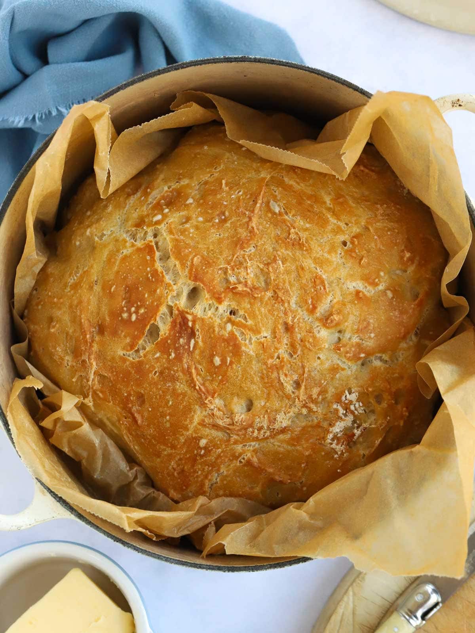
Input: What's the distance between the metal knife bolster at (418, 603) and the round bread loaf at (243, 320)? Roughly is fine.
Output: about 21 cm
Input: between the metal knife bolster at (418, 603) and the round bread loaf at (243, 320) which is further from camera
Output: the metal knife bolster
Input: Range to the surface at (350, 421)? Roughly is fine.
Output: about 46 cm
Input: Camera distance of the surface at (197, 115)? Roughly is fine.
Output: about 48 cm
